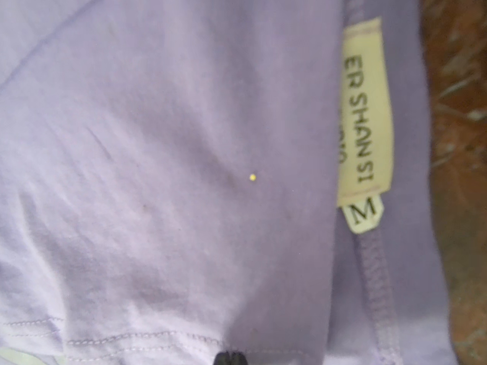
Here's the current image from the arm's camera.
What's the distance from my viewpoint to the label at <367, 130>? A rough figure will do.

Roughly 3 inches.

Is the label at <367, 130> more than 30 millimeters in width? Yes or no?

No.

